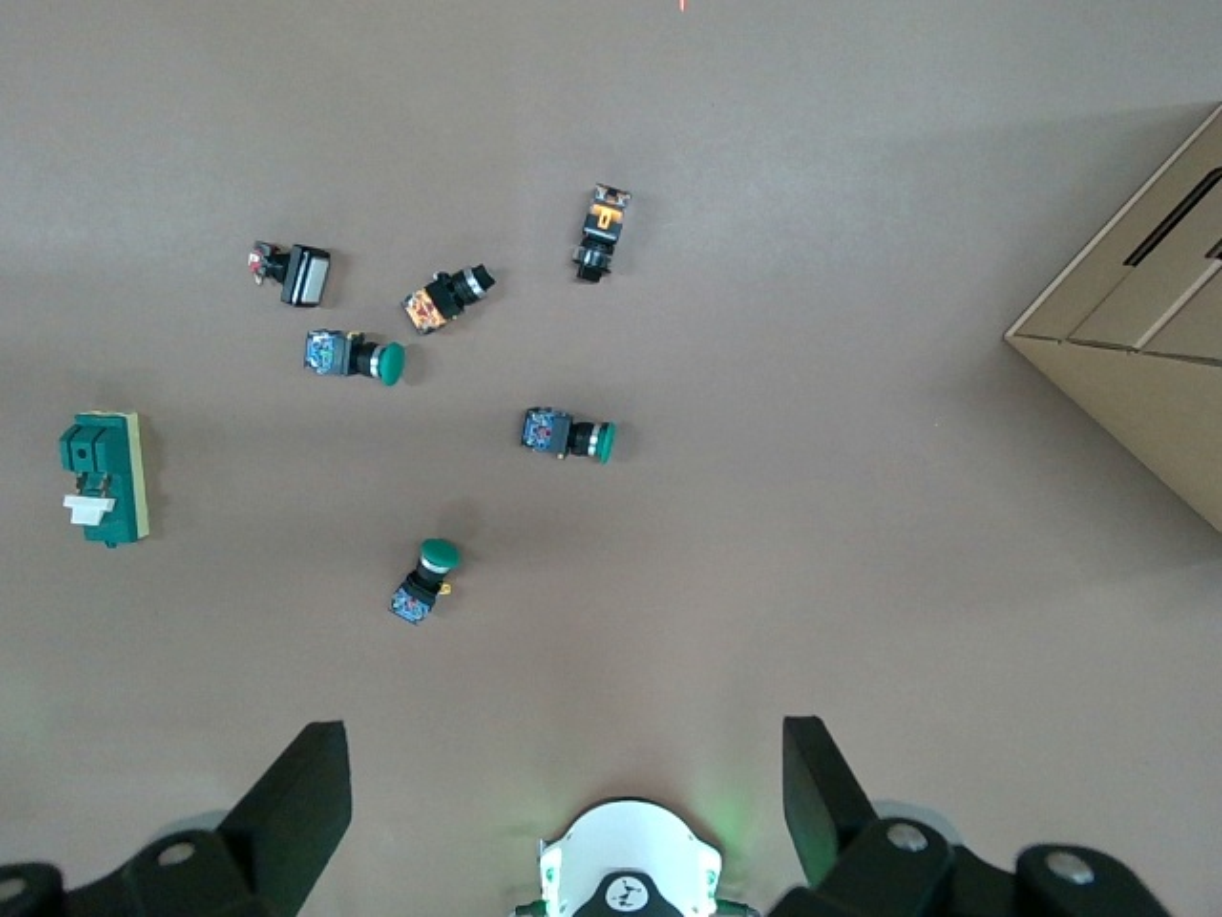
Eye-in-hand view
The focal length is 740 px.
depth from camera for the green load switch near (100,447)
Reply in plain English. Estimated at 25.5 in.
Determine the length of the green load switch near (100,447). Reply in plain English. Probably 4.9 in.
